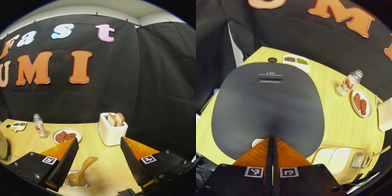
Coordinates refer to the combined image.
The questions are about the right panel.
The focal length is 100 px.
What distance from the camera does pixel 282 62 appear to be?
563mm

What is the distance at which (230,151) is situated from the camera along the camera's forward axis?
0.11m

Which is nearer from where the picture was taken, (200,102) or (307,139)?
(307,139)

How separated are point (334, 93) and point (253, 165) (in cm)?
54.1

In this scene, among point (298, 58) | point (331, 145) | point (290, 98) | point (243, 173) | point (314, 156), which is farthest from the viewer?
point (298, 58)

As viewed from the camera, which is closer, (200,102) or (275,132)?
(275,132)

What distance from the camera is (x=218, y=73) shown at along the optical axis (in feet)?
2.63

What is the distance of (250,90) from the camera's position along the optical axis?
16.9 cm

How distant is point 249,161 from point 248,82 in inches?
6.25

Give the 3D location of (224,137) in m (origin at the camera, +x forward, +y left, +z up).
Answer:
(0.118, 0.108, -0.074)

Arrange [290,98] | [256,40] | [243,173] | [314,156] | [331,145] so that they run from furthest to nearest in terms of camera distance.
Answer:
1. [256,40]
2. [331,145]
3. [314,156]
4. [290,98]
5. [243,173]

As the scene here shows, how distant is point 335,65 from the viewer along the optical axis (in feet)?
2.14

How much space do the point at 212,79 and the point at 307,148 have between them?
108.3 centimetres

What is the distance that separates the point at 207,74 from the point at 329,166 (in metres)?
1.16

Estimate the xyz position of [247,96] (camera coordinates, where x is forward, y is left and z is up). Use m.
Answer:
(0.162, 0.082, 0.003)

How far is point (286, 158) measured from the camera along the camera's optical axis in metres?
0.09

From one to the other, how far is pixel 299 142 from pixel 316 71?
53.4cm

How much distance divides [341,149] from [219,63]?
48.08 inches

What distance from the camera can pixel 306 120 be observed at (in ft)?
0.56

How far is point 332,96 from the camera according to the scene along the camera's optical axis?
20.09 inches

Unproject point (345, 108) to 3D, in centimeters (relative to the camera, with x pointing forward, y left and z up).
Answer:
(48.9, -28.5, -6.2)

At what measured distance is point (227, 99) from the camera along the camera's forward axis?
0.489 feet

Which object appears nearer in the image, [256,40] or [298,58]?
[298,58]
